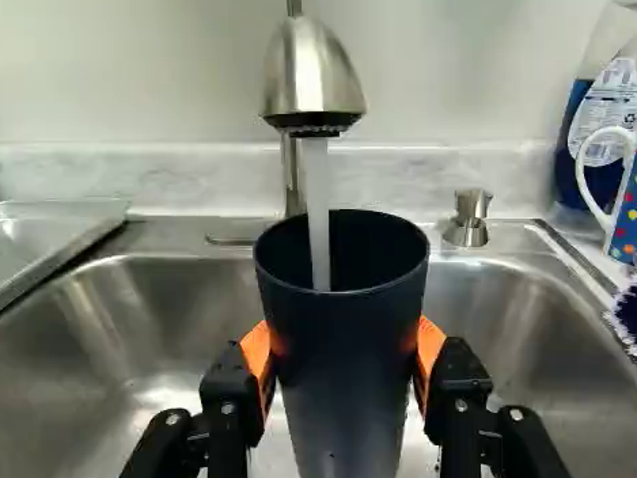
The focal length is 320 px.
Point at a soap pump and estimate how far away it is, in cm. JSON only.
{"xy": [470, 217], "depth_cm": 37.5}
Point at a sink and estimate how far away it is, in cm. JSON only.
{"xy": [545, 337], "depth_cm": 33.0}
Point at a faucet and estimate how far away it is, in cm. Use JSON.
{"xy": [311, 72], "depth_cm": 14.4}
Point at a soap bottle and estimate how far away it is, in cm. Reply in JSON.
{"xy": [614, 101], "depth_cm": 33.1}
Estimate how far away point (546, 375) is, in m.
0.33
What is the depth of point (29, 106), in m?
0.44
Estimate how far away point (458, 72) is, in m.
0.40
